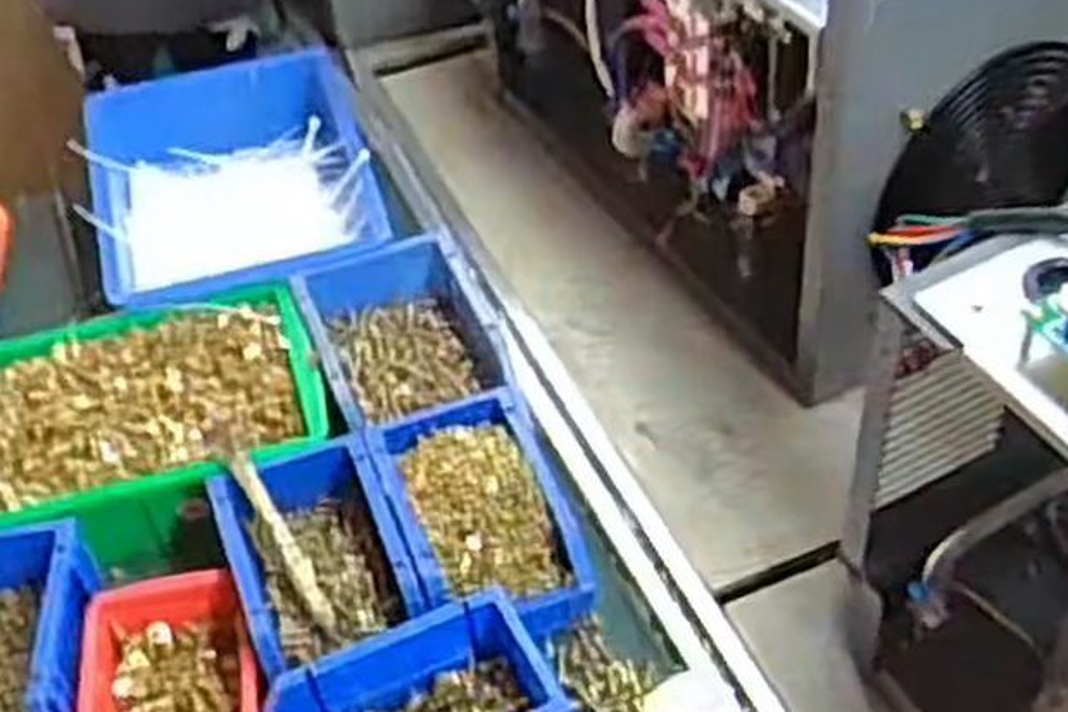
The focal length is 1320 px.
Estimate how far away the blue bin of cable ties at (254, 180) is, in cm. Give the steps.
Edge pixels: (88, 213), (370, 154)
Real size ≈ 23.5 cm
Apparent size = √((370 − 88)² + (213 − 154)²) = 288 px
Distance = focal length × real size ÷ apparent size = 1320 × 23.5 ÷ 288 = 107.7 cm
